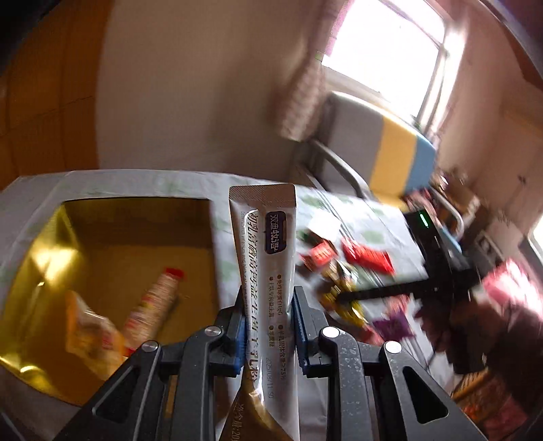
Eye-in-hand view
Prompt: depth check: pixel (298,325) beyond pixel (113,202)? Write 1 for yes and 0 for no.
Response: 0

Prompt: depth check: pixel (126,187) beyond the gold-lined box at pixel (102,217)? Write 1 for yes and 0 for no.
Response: 1

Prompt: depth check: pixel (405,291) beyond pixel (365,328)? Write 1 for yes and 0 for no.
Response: 0

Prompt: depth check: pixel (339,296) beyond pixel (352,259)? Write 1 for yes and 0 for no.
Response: 0

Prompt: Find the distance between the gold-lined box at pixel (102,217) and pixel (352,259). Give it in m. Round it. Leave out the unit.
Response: 0.43

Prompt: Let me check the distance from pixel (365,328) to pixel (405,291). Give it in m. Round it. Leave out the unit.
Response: 0.09

